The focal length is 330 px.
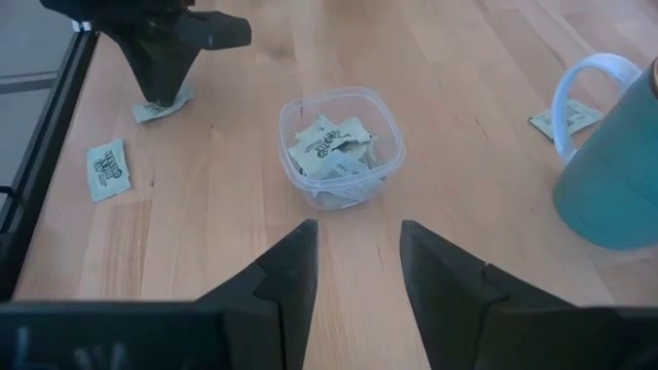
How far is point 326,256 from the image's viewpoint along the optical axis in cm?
24.9

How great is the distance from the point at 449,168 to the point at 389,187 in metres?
0.058

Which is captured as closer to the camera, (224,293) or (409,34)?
(224,293)

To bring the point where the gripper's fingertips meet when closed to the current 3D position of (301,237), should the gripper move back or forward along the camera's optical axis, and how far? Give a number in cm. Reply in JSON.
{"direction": "back", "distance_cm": 2.0}

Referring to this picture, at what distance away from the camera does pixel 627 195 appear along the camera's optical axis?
0.205 metres

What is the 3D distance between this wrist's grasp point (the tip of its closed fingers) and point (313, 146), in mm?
145

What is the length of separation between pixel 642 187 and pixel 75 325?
0.874 ft

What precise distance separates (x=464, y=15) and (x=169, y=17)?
1.113 feet

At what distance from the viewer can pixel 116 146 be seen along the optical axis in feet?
1.004

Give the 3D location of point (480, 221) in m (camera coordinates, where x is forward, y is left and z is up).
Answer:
(0.262, -0.120, -0.029)

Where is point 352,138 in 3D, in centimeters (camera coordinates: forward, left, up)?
(24.1, -1.7, 3.4)

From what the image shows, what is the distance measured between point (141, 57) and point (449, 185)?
28.2cm

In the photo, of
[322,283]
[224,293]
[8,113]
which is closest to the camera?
[224,293]

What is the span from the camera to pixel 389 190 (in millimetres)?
278

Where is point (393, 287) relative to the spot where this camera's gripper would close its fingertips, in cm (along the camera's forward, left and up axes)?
(12.7, -3.5, -5.4)

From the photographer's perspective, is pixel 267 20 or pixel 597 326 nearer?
pixel 597 326

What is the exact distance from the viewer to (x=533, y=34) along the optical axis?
385 millimetres

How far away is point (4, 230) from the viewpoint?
261 millimetres

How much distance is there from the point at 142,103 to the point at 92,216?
129 mm

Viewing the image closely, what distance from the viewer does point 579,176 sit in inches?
9.27

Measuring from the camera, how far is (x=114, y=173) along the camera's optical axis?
29.1cm

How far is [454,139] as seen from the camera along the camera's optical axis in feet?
1.002

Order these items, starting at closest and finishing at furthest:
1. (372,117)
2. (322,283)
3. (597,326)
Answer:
(597,326) → (322,283) → (372,117)

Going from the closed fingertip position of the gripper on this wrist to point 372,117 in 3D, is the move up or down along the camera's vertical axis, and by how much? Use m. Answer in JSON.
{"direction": "up", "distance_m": 0.074}

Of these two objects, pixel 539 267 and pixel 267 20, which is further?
pixel 267 20

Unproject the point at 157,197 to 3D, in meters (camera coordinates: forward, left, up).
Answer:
(0.279, 0.144, -0.011)

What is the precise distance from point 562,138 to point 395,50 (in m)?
0.196
